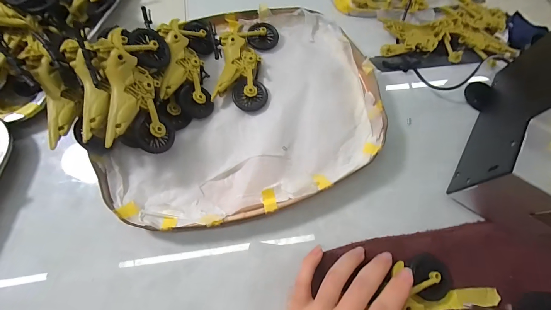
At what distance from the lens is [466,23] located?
346 millimetres

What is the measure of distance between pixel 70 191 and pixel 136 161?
67mm

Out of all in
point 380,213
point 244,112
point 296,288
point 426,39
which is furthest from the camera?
point 426,39

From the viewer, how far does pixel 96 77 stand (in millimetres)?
224

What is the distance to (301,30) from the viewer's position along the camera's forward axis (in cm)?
34.0

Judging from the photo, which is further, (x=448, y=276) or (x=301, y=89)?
(x=301, y=89)

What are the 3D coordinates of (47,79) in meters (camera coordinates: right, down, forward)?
(-0.200, -0.067, 0.235)

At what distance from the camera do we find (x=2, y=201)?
0.816 ft

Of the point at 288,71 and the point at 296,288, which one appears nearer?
the point at 296,288

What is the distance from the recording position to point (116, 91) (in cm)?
22.7

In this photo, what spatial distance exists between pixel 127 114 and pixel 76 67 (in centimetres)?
6.3

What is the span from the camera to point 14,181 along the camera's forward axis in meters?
0.257

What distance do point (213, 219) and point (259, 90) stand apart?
0.483 feet

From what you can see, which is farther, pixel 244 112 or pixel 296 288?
pixel 244 112

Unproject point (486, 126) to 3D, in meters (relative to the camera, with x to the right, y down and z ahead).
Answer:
(0.235, -0.032, 0.299)

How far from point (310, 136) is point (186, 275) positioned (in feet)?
0.599

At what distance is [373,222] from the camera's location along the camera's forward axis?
0.265 metres

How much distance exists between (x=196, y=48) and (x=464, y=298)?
0.359m

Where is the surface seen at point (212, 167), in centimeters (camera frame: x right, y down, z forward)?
(-6.5, 1.3, 27.8)

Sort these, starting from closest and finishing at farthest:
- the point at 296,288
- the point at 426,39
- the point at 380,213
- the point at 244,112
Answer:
1. the point at 296,288
2. the point at 380,213
3. the point at 244,112
4. the point at 426,39

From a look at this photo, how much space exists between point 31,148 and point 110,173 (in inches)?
3.82

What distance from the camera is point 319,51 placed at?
331 mm

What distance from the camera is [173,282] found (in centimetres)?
24.0
